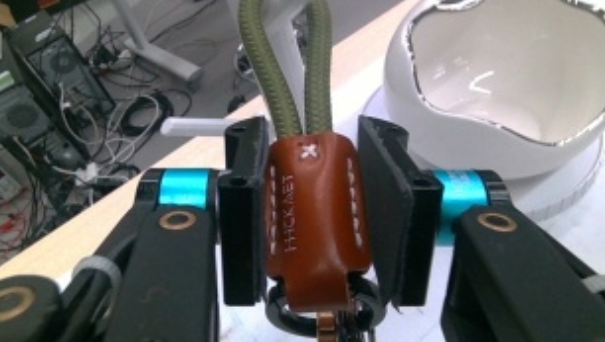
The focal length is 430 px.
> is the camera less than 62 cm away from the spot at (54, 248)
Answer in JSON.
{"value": true}
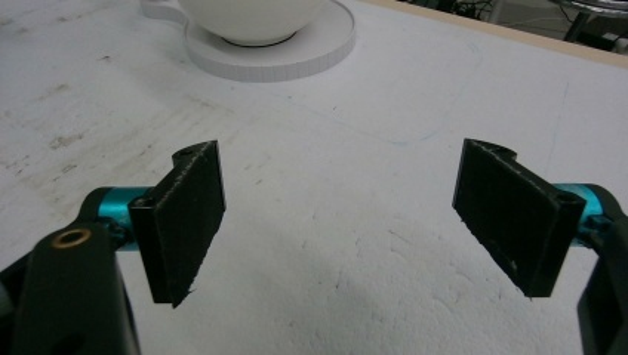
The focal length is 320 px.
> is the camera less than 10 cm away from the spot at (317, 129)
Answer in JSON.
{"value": false}
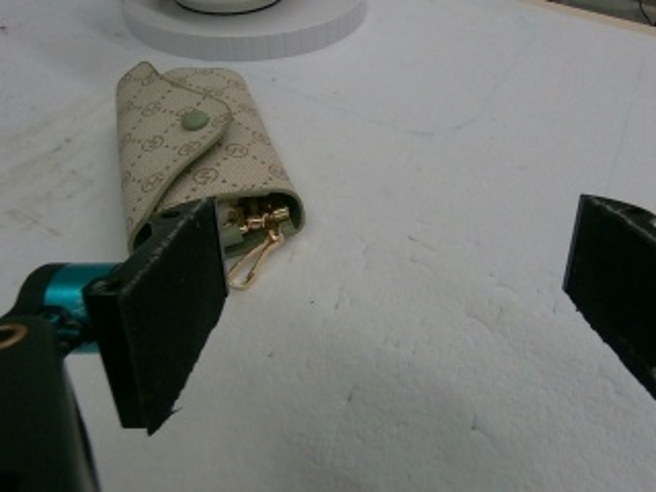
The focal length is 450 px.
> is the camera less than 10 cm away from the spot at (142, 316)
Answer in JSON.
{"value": true}
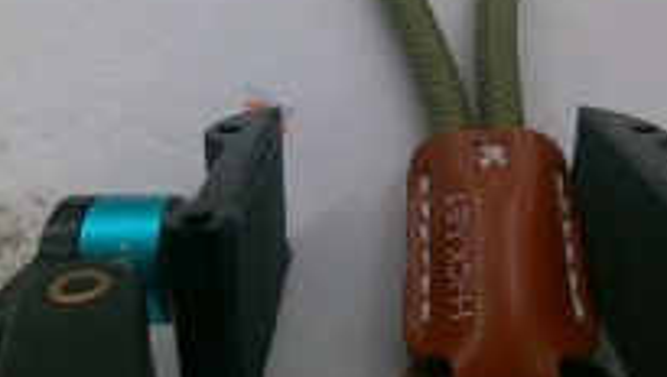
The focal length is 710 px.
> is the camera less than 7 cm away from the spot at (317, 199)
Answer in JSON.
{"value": false}
